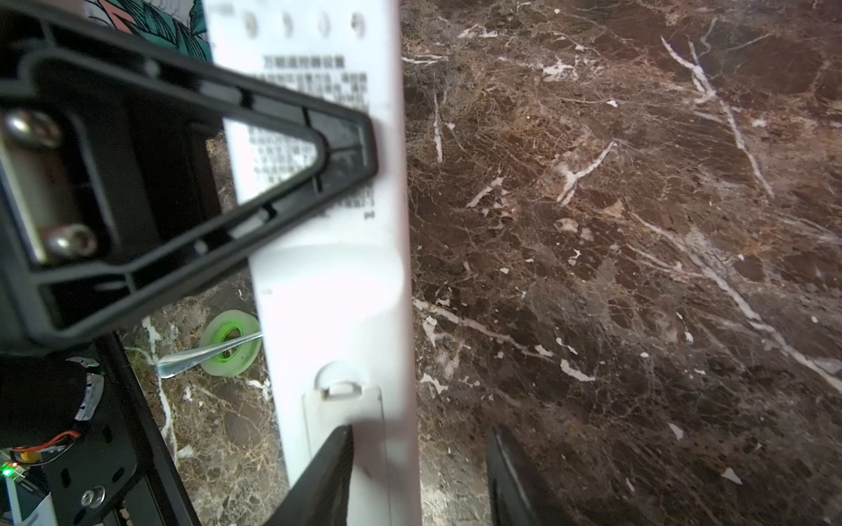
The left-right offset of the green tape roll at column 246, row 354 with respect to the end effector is 13.9 cm left.
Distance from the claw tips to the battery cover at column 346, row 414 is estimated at 2.3 cm.
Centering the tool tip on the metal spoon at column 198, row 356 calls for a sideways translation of 17.4 cm left.
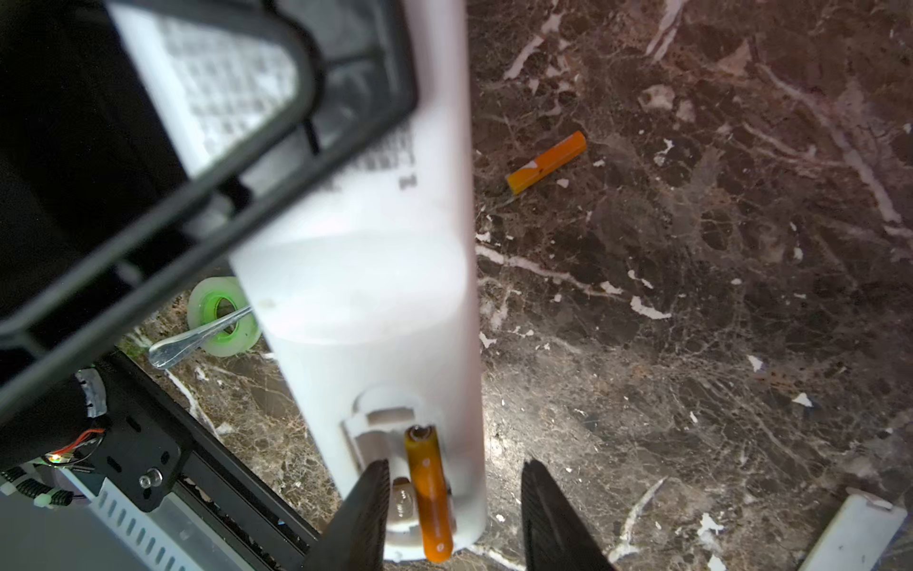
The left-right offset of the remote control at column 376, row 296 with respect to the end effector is 1.4 cm left.
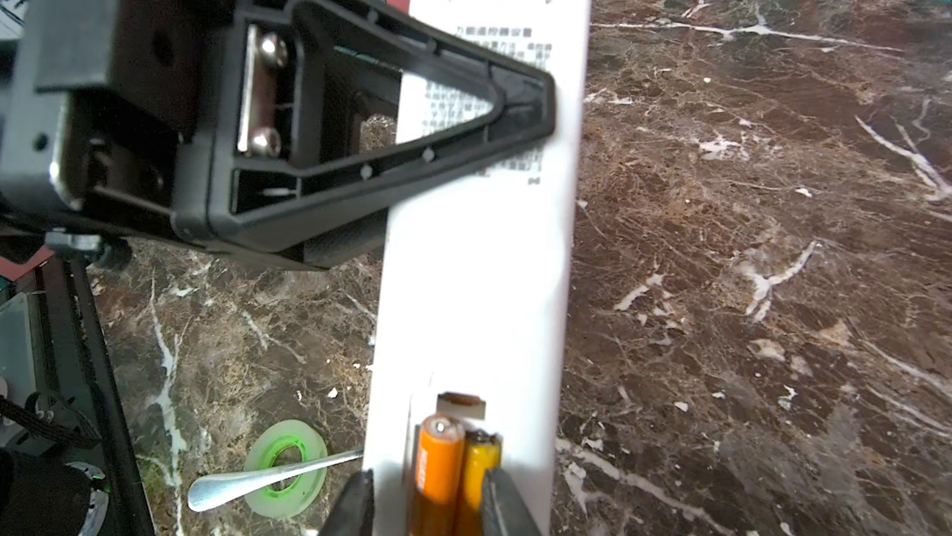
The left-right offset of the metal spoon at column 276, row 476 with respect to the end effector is 8.6 cm left.
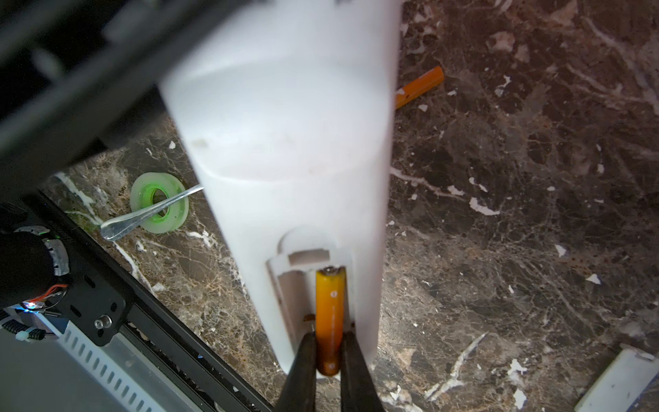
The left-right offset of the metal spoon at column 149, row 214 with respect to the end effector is 15.2 cm left.
